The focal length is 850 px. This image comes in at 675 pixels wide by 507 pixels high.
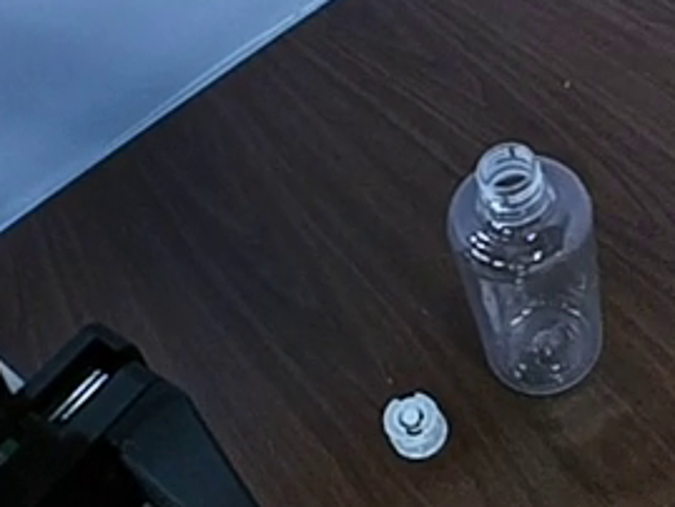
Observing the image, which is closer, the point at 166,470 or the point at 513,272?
the point at 166,470

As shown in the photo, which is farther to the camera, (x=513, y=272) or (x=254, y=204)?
(x=254, y=204)

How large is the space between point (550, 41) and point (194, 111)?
0.972ft

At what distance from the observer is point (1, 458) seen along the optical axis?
168mm

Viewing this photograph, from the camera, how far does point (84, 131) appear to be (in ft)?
2.40

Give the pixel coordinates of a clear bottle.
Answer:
(525, 272)

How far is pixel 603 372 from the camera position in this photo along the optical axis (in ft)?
1.55

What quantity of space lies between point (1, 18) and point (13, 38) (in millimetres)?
22

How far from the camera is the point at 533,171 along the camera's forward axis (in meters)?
0.36

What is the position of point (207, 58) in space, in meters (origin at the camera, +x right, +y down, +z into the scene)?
(-0.119, -0.177, 0.757)

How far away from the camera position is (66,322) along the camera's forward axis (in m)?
0.61

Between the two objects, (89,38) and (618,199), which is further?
(89,38)

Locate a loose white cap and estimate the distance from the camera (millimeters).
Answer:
(415, 425), 465 millimeters

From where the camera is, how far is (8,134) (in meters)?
0.69

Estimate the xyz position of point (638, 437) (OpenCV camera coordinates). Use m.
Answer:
(0.165, 0.104, 0.444)

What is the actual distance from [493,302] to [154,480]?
0.876 ft

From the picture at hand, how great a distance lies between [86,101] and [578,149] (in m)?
0.42

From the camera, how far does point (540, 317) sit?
41.0 cm

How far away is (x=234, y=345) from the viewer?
0.56 m
